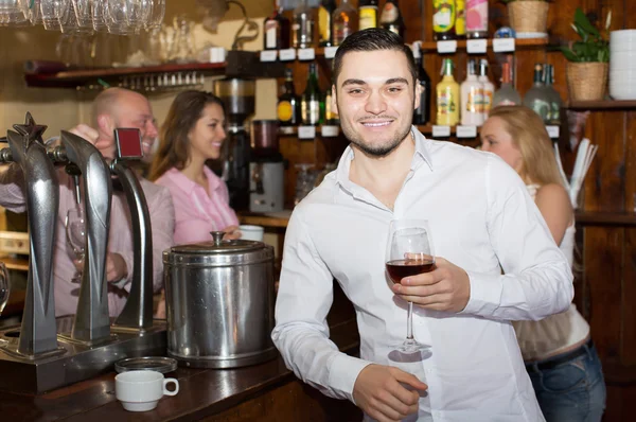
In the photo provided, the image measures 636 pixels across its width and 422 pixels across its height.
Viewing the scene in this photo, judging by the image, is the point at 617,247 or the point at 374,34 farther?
the point at 617,247

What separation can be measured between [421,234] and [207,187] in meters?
2.35

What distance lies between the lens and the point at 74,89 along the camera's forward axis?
5734mm

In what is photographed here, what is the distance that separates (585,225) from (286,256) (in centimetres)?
242

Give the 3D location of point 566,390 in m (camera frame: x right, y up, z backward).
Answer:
(0.79, -0.57, -2.66)

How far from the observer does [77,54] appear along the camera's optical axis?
17.9ft

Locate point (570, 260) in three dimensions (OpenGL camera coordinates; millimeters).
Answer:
(858, -167, -2850)

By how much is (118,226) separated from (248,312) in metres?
0.92

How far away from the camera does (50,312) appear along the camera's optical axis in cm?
197

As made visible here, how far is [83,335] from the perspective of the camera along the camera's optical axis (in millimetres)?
2062

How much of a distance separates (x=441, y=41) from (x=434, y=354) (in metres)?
2.53

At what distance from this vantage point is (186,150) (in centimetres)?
382

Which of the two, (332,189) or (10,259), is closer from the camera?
(332,189)

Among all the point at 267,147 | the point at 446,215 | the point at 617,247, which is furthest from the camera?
the point at 267,147

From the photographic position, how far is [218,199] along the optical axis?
12.6ft

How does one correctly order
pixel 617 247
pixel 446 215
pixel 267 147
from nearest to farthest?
pixel 446 215 < pixel 617 247 < pixel 267 147

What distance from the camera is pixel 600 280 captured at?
159 inches

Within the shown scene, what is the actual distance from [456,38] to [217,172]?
1587 millimetres

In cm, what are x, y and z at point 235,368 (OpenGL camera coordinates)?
(-21, -39, -210)

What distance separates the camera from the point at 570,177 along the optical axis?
4.06 meters

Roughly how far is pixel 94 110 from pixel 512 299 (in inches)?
81.8

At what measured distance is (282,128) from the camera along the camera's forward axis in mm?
4684
